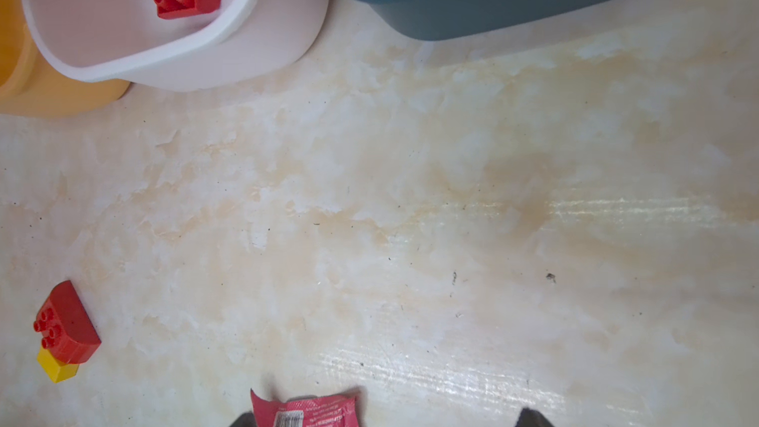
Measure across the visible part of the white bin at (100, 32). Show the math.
Real span ≈ 15.5 cm
Edges: (27, 20), (323, 20)
Span in the image = 323 − 27 = 296 px
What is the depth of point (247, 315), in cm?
23.1
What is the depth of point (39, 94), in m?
0.216
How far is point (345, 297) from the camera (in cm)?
20.1
